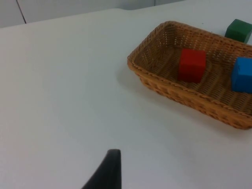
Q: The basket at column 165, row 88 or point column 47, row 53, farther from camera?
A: Point column 47, row 53
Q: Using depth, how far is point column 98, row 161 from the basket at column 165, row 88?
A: 189 mm
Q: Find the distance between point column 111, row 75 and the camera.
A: 557 mm
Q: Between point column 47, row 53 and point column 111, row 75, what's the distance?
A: 186 mm
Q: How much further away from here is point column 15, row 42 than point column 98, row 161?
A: 224 mm
